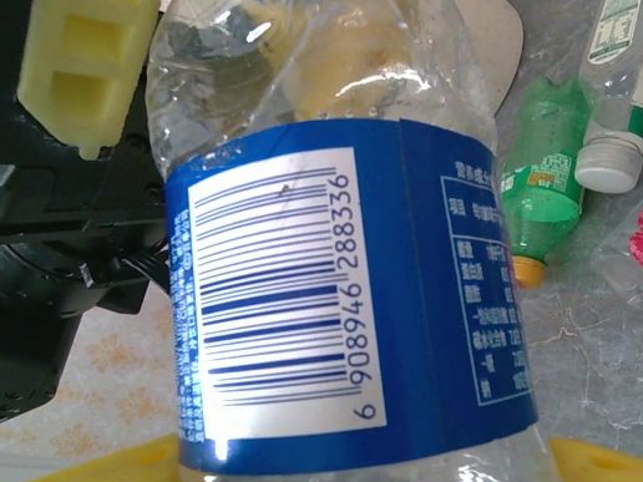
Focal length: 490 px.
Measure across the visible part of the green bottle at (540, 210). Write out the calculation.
Physical size ≈ 15.6 cm
Edge pixels: (536, 287), (549, 81)
Size in the image = √((549 − 536)² + (287 − 81)²) = 206 px
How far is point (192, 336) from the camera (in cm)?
6.5
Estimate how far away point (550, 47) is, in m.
0.46
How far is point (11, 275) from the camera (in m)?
0.19
